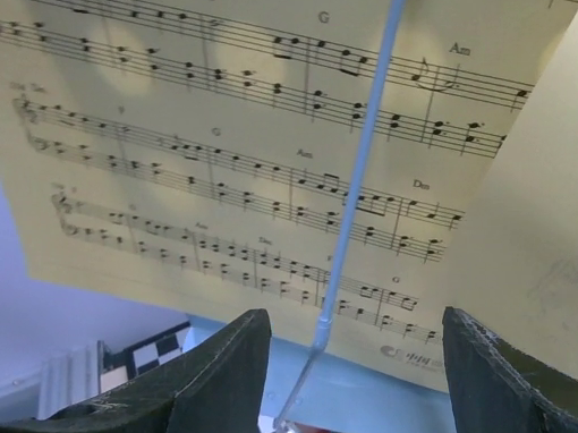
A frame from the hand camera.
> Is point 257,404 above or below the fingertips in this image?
below
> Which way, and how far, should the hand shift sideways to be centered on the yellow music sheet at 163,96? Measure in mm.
left: 59 mm
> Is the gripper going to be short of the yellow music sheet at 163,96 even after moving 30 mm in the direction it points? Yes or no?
yes
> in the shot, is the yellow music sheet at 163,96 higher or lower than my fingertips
higher
